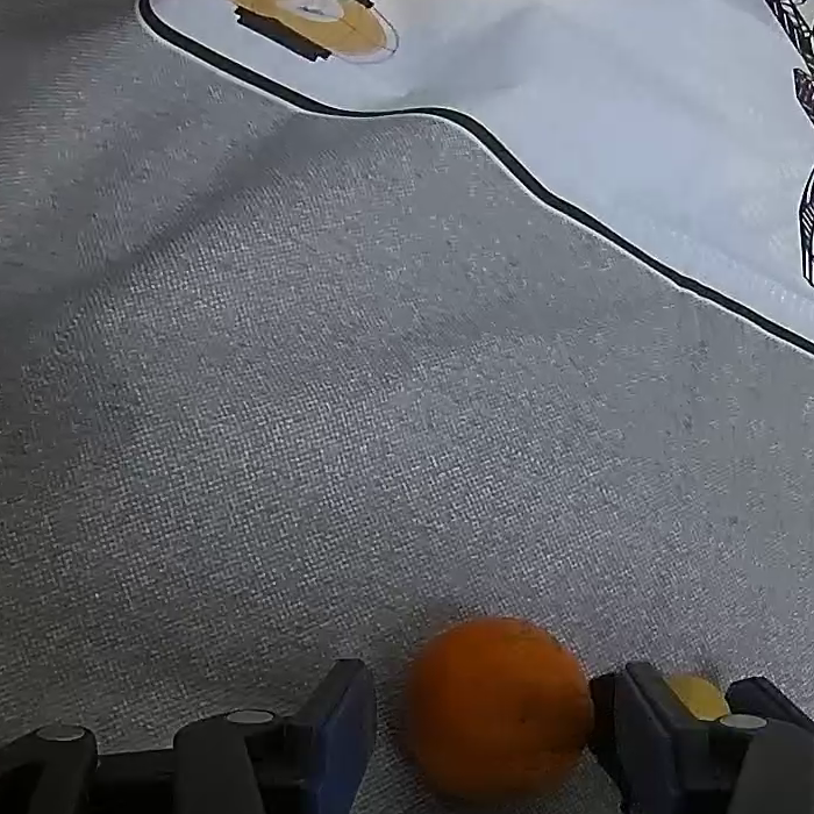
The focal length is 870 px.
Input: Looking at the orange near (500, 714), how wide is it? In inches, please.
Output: 1.4
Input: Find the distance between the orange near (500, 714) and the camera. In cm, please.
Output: 16.2
